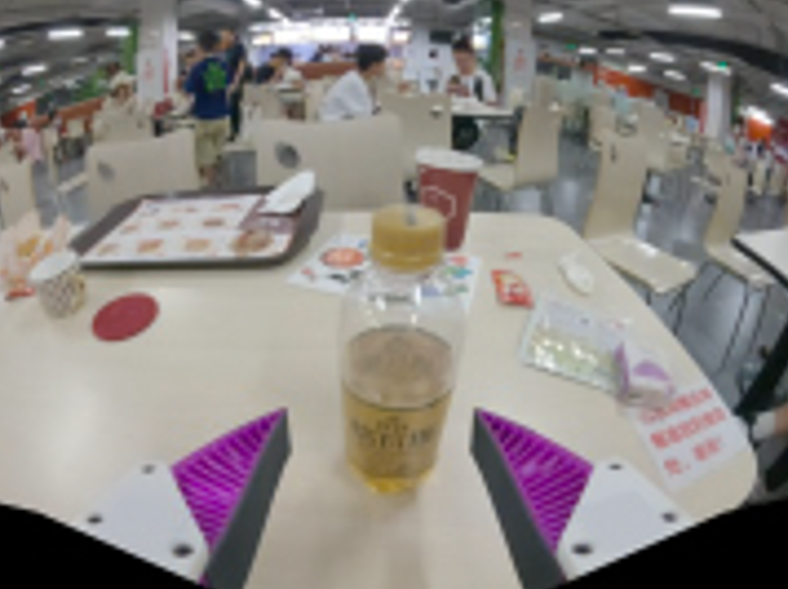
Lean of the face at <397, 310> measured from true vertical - 46°
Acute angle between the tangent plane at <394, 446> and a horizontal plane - 90°
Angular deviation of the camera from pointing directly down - 56°
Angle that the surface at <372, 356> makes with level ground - 82°
